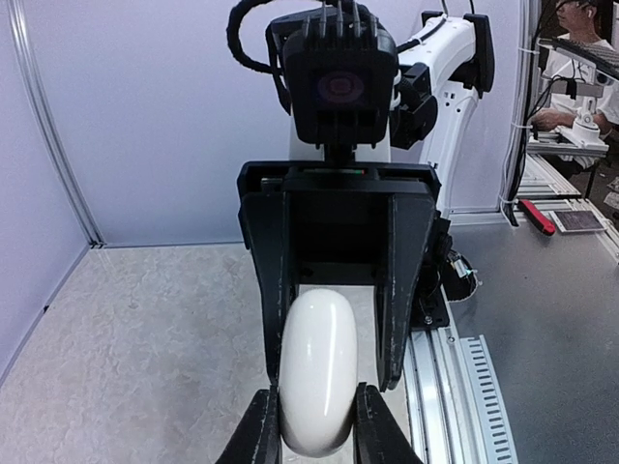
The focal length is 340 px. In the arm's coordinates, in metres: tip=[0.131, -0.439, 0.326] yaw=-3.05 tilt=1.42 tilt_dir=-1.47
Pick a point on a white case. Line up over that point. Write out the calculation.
White case: pixel (317, 377)
Where the gripper would land: (314, 401)
Error right in the image ~ 0.002 m
Error up in the image ~ -0.001 m
Image right, in the arm's axes = (cos(yaw), sin(yaw)) = (cos(-3.05), sin(-3.05)) = (-0.996, -0.091)
Image up, in the arm's axes = (-sin(yaw), cos(yaw)) = (0.091, -0.996)
Move = error right * image right + error up * image up = 0.002 * (-0.996, -0.091) + (-0.001) * (0.091, -0.996) = (-0.002, 0.001) m
Target = tip + move = (0.131, -0.439) + (-0.002, 0.001) = (0.129, -0.438) m
Distance to move = sqrt((-0.002)**2 + 0.001**2) = 0.002 m
Lined up before moving (within 0.02 m)? 0.002 < 0.02, so yes
